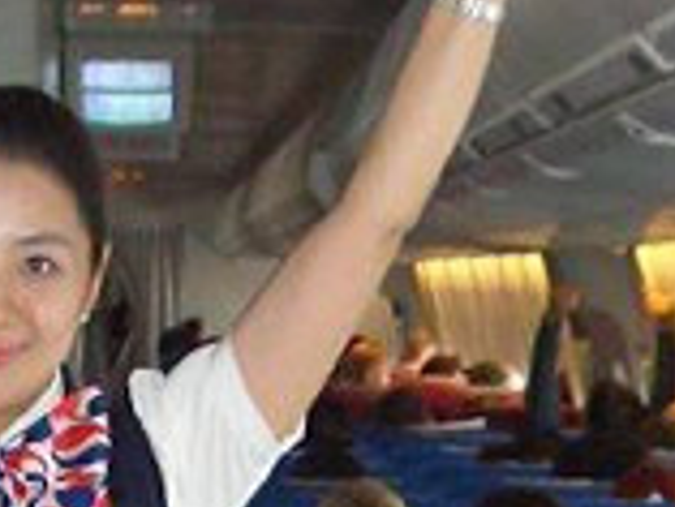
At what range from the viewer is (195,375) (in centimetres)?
302

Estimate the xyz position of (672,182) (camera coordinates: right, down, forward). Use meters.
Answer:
(1.34, -0.28, 16.17)

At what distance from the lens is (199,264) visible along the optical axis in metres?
52.6

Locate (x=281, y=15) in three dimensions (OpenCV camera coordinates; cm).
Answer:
(-31, -134, 2287)

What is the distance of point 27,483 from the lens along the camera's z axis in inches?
112

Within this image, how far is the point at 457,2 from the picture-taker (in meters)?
2.87

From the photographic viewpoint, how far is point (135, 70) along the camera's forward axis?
2300cm

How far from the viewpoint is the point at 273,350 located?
2.94m

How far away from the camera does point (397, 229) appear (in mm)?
2898

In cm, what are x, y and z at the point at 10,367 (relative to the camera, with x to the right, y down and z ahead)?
(-23, 8, 285)

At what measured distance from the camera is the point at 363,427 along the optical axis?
89.4 ft

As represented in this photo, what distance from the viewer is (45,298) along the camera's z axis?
9.40 feet
